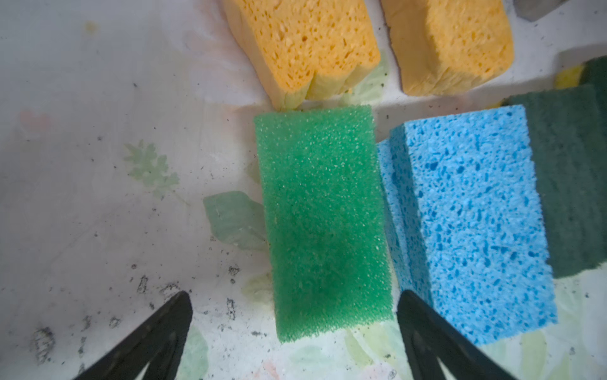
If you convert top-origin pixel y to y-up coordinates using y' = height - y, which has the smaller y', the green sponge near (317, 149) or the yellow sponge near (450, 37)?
The green sponge
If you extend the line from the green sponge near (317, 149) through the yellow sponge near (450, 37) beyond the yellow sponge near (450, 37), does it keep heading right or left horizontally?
Right
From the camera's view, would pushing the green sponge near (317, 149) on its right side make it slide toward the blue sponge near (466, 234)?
No
